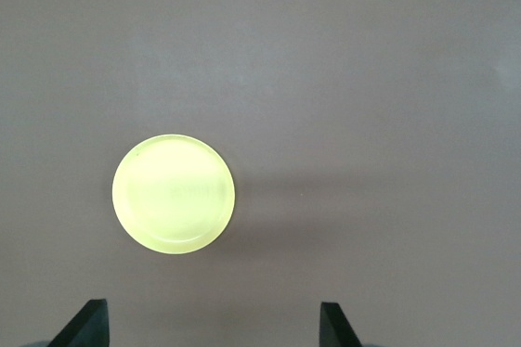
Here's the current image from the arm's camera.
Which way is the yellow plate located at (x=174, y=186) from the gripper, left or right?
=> Left
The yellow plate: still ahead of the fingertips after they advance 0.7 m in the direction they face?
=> No
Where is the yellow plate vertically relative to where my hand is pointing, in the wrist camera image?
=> Up by 0.001 m
